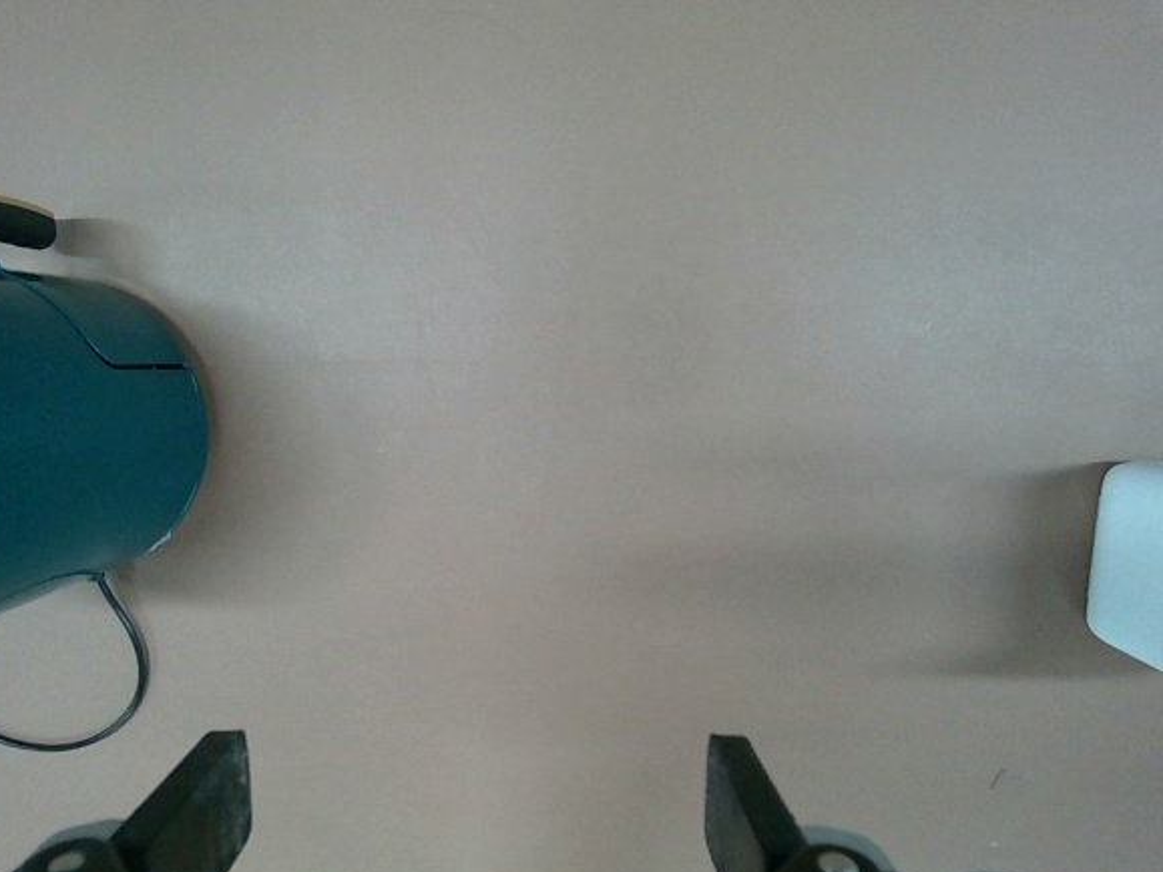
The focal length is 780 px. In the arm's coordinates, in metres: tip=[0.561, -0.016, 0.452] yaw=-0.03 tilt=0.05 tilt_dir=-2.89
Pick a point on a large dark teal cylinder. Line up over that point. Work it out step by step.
Large dark teal cylinder: pixel (45, 422)
Where the gripper would land: (541, 510)
Offset right in the image ~ -0.265 m
Offset up in the image ~ 0.079 m
Image right, in the arm's axes = (cos(yaw), sin(yaw)) = (cos(-0.03), sin(-0.03)) = (1.000, -0.030)
Image up, in the arm's axes = (-sin(yaw), cos(yaw)) = (0.030, 1.000)
Move = offset right * image right + offset up * image up = -0.265 * (1.000, -0.030) + 0.079 * (0.030, 1.000) = (-0.263, 0.087) m
Target = tip + move = (0.561, -0.016) + (-0.263, 0.087) = (0.298, 0.071) m
Distance to move = sqrt((-0.263)**2 + 0.087**2) = 0.277 m
Lined up before the move (within 0.02 m)? 0.277 >= 0.02, so no
